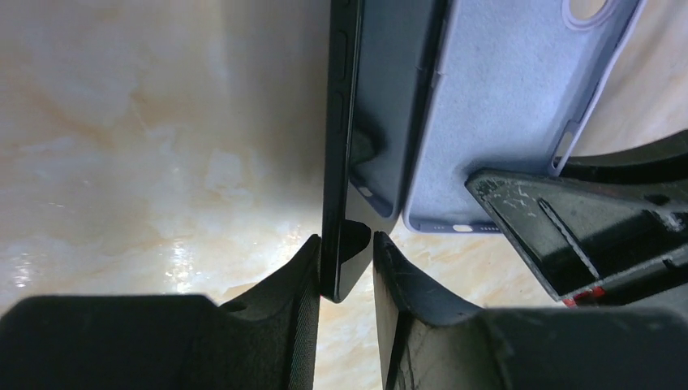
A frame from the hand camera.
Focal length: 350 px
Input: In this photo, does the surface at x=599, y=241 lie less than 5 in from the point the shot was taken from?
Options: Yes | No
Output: No
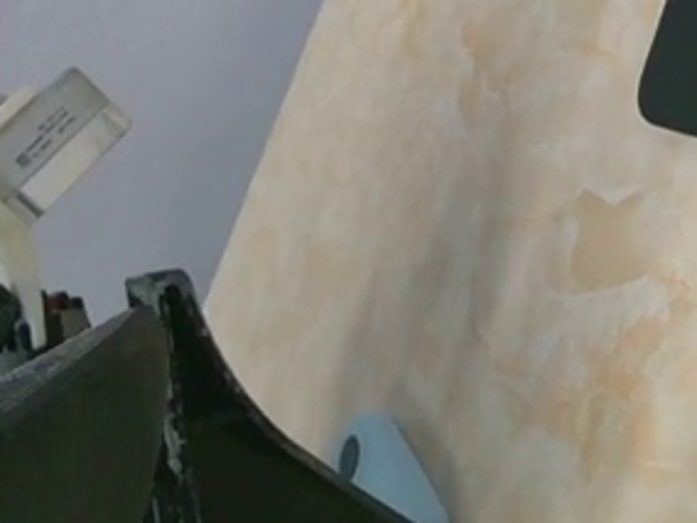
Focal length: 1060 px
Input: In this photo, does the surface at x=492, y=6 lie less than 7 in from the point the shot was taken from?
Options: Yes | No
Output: No
